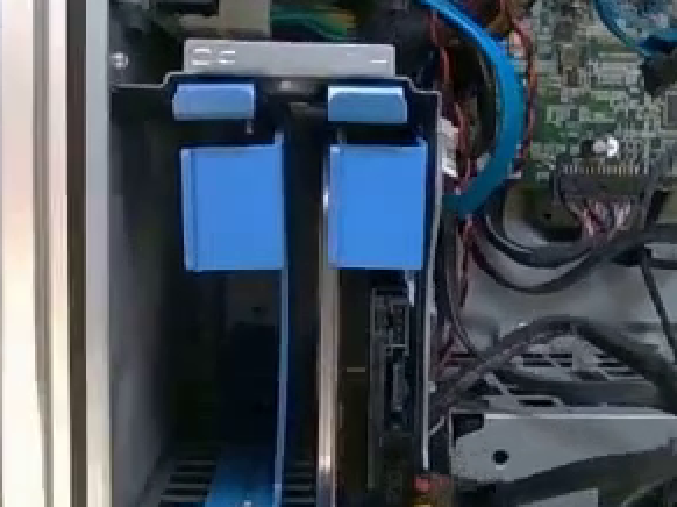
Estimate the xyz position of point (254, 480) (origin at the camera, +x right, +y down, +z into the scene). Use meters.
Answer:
(-0.023, 0.063, 0.257)

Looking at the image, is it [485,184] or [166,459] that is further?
[166,459]

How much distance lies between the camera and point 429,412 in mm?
217

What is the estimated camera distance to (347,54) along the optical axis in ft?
0.629

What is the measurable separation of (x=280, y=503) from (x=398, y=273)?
0.075 m

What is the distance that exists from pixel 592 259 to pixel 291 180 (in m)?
0.164

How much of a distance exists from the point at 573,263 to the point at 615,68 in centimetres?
7.3

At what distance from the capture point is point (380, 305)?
202 millimetres

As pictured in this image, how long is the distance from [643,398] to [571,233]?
82mm

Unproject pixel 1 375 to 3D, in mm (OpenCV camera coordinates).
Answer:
(-126, 46, 346)

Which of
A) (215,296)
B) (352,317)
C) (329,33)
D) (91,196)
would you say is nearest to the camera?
(91,196)

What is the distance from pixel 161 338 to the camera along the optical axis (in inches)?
10.43

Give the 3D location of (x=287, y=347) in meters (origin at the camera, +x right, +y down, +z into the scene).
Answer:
(-0.013, 0.024, 0.236)

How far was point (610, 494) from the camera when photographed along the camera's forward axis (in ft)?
0.851

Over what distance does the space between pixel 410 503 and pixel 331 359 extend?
0.036 m

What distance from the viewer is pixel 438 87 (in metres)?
0.260

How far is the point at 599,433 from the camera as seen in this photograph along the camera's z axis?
26.2cm

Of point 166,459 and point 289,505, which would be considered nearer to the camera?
point 289,505

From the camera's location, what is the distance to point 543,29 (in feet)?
1.072

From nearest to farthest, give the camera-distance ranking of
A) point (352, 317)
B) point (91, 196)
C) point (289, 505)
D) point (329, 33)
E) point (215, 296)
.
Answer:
point (91, 196), point (352, 317), point (289, 505), point (329, 33), point (215, 296)

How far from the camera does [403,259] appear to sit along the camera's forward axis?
0.196 m

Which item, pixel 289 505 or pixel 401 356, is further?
pixel 289 505

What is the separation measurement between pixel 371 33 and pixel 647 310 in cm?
16.0
